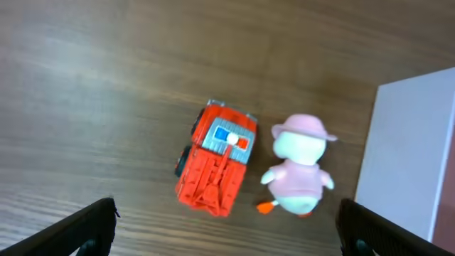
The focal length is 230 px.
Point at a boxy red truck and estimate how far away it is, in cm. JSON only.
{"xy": [217, 168], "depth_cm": 18.7}
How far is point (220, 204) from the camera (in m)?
0.19
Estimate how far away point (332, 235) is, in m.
0.28
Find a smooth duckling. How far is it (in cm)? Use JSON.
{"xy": [296, 171], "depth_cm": 23.0}
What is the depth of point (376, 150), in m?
0.27
